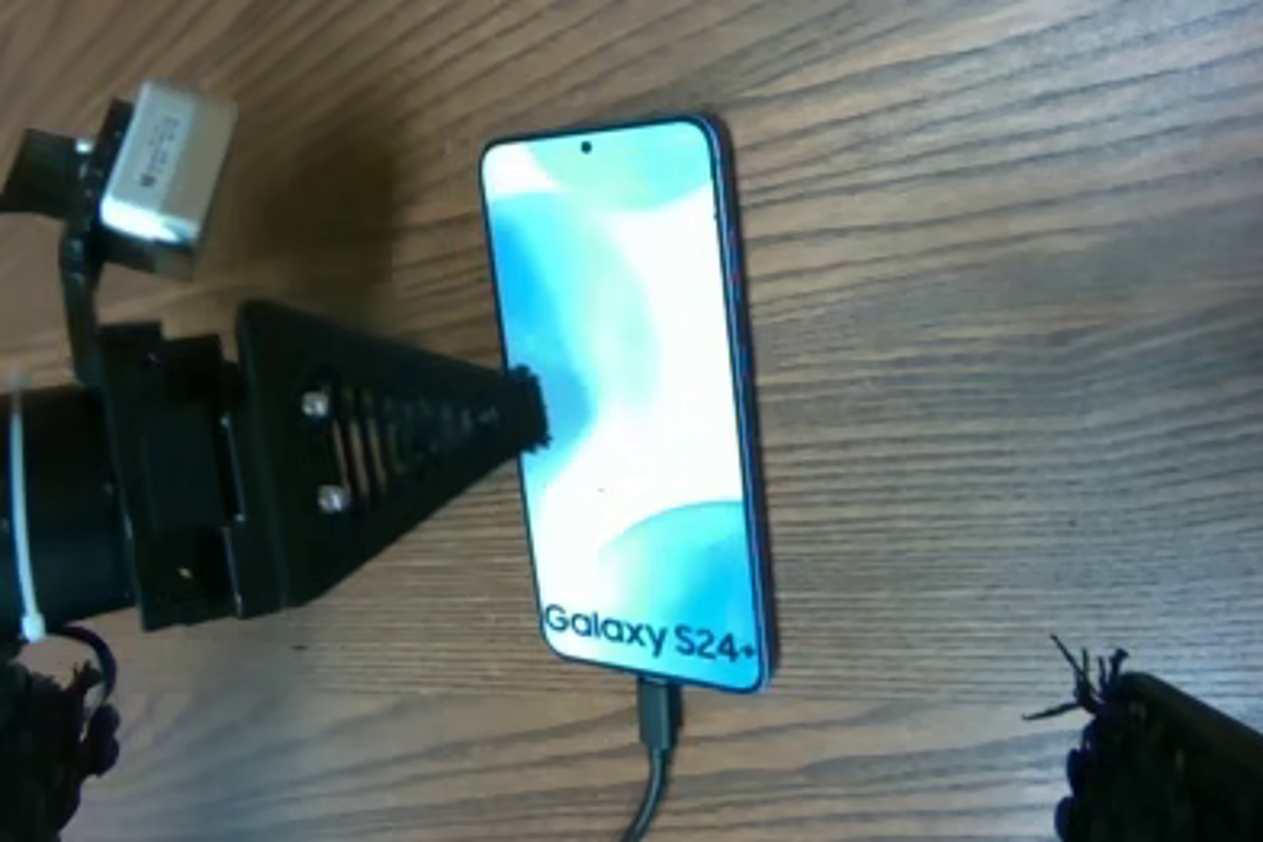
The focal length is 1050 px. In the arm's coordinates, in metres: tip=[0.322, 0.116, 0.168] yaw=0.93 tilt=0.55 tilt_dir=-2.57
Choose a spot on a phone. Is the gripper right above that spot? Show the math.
Phone: at (609, 200)
Going straight down, the gripper lands at: (969, 332)
Offset right in the picture ≈ -0.093 m
Offset up in the picture ≈ 0.026 m
Picture right, in the arm's axes = (cos(yaw), sin(yaw)) = (cos(0.93), sin(0.93)) = (0.598, 0.802)
Picture up, in the arm's axes = (-sin(yaw), cos(yaw)) = (-0.802, 0.598)
Move = offset right * picture right + offset up * picture up = -0.093 * (0.598, 0.802) + 0.026 * (-0.802, 0.598) = (-0.076, -0.059) m
Goal = tip + move = (0.322, 0.116) + (-0.076, -0.059) = (0.246, 0.057) m
Length of the move = sqrt((-0.076)^2 + (-0.059)^2) = 0.096 m
Lined up (within 0.02 m)? 0.096 >= 0.02, so no
